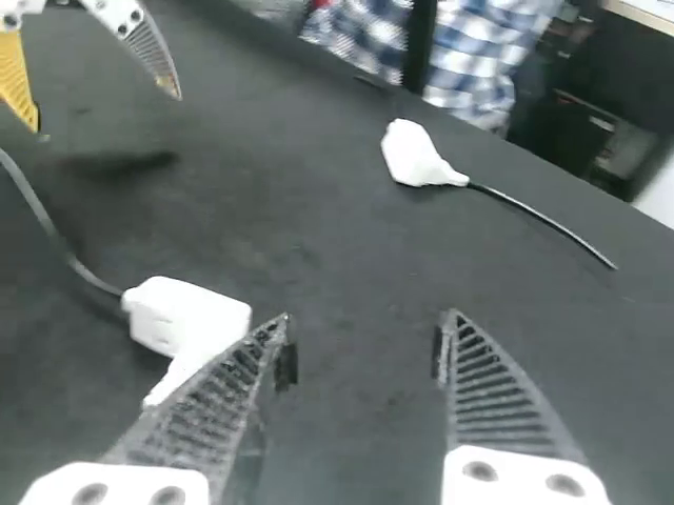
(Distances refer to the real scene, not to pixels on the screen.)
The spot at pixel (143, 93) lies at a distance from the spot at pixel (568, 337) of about 319 millimetres.
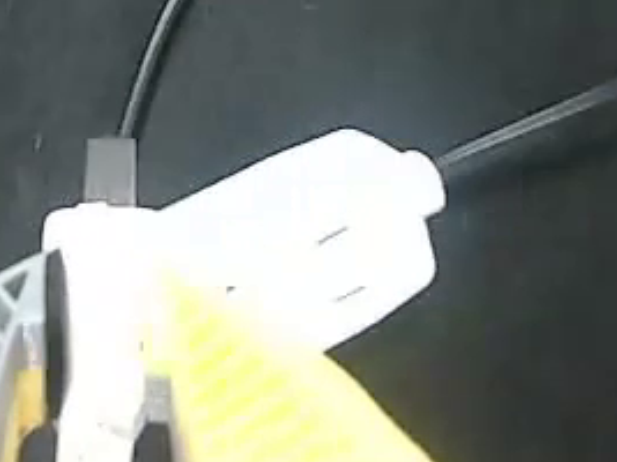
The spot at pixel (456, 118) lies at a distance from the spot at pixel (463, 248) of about 25 millimetres.
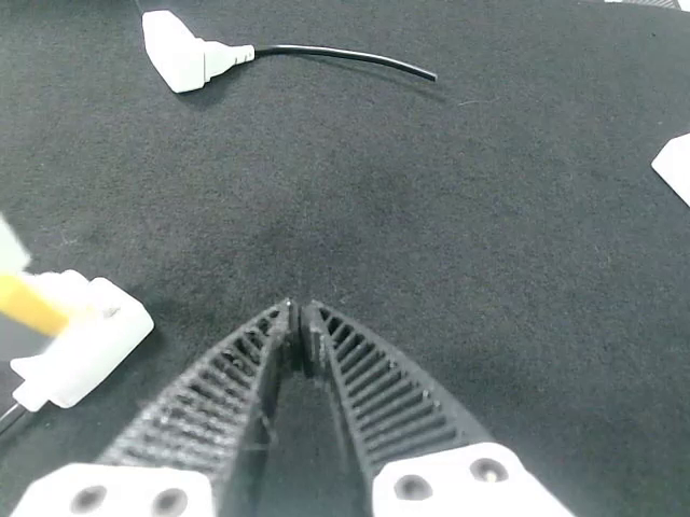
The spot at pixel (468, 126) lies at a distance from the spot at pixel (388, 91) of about 55 millimetres.
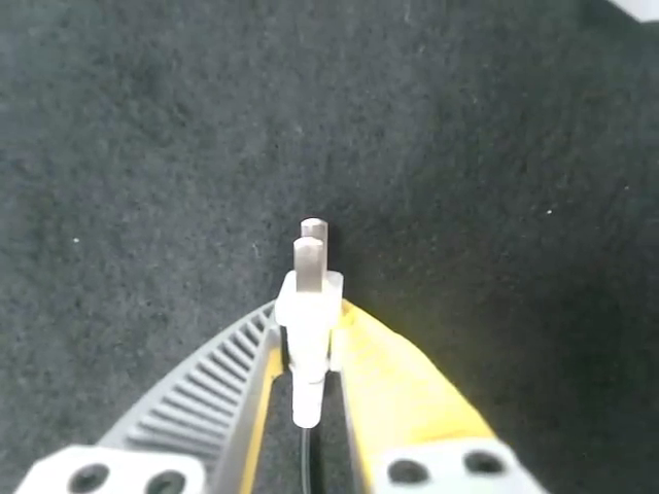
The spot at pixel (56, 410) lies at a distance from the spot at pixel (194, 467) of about 85 millimetres.
